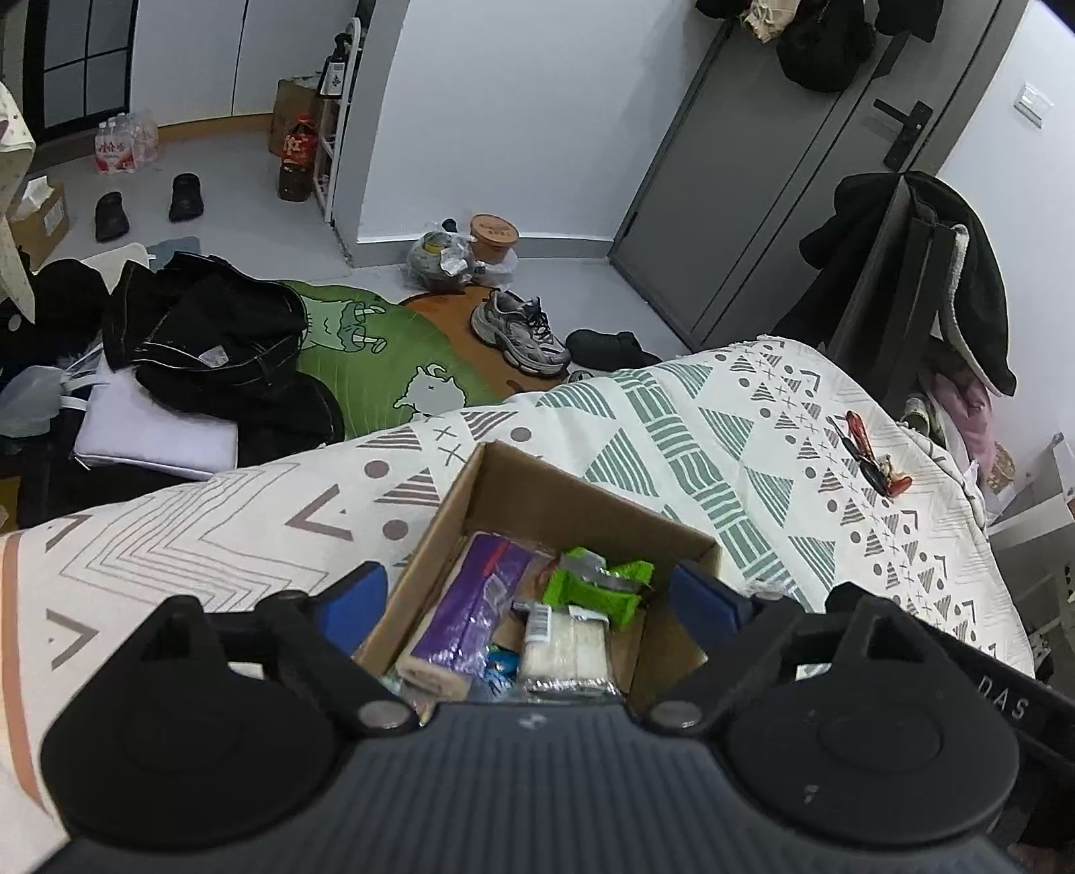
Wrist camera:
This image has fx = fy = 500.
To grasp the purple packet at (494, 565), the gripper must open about 3.5 centimeters.
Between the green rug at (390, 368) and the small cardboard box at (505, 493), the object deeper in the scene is the green rug.
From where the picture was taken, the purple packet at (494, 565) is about 30.3 centimeters away.
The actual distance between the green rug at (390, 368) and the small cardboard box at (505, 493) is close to 81.7 centimeters.
